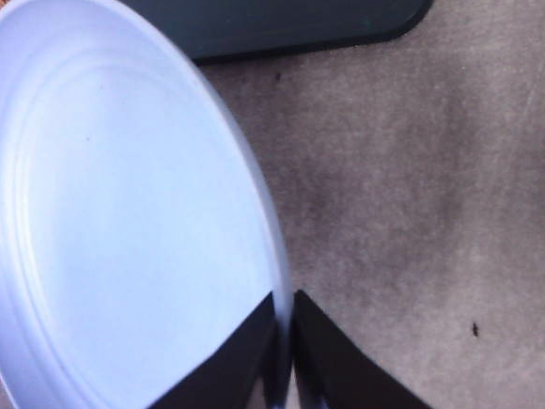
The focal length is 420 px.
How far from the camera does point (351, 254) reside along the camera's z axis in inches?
8.27

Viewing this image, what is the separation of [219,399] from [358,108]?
6.88 inches

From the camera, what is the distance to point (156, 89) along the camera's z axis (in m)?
0.15

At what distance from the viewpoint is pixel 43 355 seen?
0.22 meters

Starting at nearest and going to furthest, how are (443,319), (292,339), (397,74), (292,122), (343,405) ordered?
1. (343,405)
2. (292,339)
3. (443,319)
4. (397,74)
5. (292,122)

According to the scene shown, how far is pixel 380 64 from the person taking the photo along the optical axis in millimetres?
212

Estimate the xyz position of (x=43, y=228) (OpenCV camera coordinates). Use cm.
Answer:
(-11.4, 1.2, 21.6)

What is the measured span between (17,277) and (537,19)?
275mm

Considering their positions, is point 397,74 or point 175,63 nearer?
point 175,63

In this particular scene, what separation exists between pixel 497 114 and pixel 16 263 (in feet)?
0.80

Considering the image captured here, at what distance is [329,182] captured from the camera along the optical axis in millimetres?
220

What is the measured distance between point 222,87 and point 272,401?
0.21 metres

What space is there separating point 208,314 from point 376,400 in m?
0.10

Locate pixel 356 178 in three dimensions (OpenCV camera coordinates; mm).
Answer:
(42, -13, 212)

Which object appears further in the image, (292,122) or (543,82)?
(292,122)

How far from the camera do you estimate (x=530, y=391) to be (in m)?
0.17

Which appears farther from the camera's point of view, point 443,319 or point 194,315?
point 443,319

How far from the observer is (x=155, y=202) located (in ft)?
0.54

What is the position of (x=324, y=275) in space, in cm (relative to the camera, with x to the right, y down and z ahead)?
(2.7, 3.6, 21.6)

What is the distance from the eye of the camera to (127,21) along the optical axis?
135 millimetres

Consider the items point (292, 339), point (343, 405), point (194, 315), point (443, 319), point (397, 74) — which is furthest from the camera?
point (397, 74)

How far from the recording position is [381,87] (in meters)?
0.21

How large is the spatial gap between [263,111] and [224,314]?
0.435 ft
